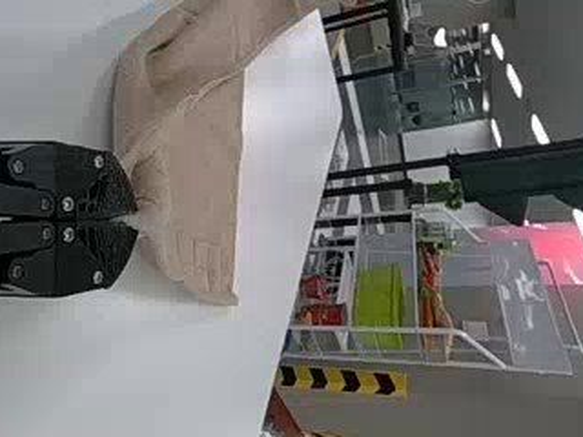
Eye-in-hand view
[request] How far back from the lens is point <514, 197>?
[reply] 86.0 in.
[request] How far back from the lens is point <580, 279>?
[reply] 91.8 in.
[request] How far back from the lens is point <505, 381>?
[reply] 78.6 in.
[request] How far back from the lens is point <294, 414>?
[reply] 103.7 in.
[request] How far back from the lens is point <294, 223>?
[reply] 27.9 in.
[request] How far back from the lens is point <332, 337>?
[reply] 87.8 in.
